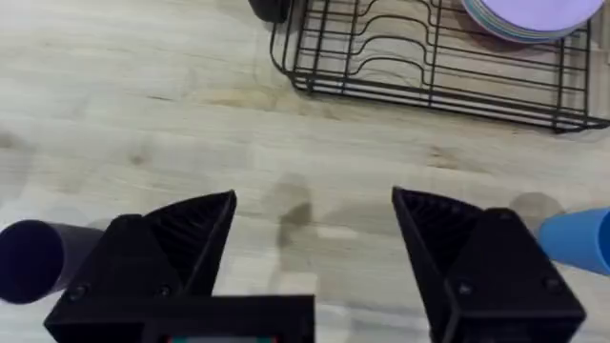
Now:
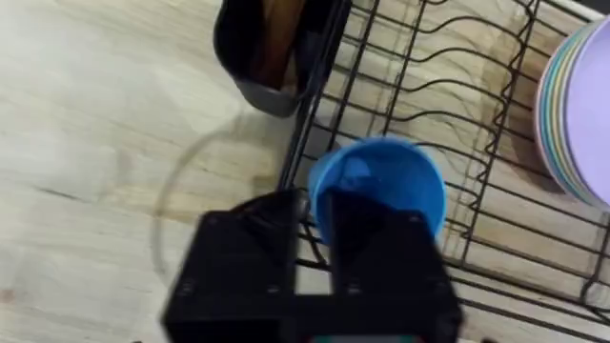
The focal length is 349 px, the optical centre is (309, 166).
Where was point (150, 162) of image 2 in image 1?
[208, 73]
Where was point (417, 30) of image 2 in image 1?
out of view
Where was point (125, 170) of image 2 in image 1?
[195, 80]
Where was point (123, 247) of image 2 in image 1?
[199, 125]
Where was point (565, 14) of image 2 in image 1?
out of view
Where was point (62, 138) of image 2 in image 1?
[159, 68]
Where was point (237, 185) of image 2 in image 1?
[262, 78]
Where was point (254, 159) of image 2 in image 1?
[271, 61]
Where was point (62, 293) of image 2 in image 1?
[167, 157]
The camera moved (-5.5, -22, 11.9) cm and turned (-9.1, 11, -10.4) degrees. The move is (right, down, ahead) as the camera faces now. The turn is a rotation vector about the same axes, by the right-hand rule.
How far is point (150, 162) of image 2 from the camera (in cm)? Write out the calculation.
In image 1: (208, 73)
Lens distortion: small
With the camera's turn undone = (208, 73) rotated by (9.1, -11, 10.4) degrees = (148, -26)
Disparity in y = -26 - 162 = -188 px
Pixels from centre = -26 - 166 = -192 px
Depth = (focal length · move down - pixels from centre · move ahead) / disparity = (349 · (-22) - (-192) · 11.9) / (-188) = (-7678 - (-2284.8)) / (-188) = -5393.2 / (-188) = 28.7 cm
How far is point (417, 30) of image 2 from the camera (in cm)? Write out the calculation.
In image 1: out of view, so can't triangulate
Depth ≈ 32.2 cm
